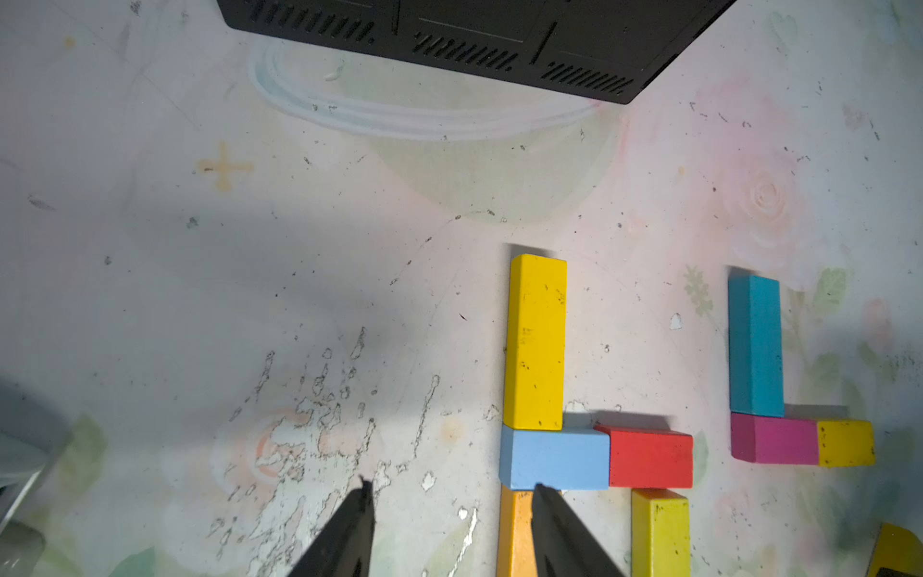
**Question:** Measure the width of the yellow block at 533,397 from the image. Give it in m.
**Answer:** 0.033

